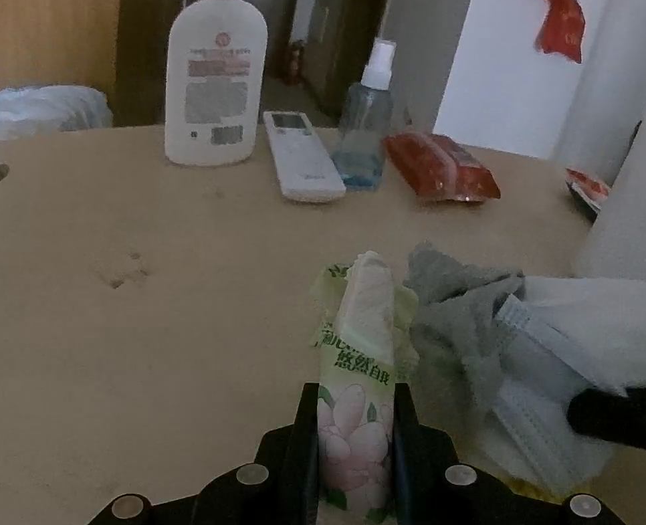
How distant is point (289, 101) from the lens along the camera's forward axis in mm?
3043

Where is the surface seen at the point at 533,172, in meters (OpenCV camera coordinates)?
(0.274, -0.123, 0.481)

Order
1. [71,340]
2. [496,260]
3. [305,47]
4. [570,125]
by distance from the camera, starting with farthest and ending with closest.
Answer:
1. [305,47]
2. [570,125]
3. [496,260]
4. [71,340]

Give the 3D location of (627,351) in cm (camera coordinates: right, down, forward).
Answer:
(11.3, 3.2, 12.0)

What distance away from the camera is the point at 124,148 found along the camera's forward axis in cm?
34.9

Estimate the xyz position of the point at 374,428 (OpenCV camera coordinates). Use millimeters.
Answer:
(12, 39, 90)

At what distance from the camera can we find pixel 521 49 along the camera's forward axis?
4.547 ft

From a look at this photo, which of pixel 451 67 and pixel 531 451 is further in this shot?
pixel 451 67

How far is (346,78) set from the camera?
2.485 m

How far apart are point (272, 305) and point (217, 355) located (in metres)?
0.044

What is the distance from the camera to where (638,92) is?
1.585 m

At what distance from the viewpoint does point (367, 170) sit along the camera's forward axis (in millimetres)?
331

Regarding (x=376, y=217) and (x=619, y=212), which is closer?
(x=619, y=212)

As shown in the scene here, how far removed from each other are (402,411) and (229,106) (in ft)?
0.922

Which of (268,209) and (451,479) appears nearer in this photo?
(451,479)

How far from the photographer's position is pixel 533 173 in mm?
475

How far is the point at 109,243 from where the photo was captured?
23.6 centimetres

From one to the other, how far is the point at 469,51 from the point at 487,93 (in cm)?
20.8

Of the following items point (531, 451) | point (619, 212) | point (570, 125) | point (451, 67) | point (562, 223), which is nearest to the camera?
point (531, 451)

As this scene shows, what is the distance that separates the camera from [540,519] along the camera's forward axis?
6.0 cm

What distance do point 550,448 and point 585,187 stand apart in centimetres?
40.8

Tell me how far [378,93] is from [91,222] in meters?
0.229

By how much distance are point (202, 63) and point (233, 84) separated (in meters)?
0.031
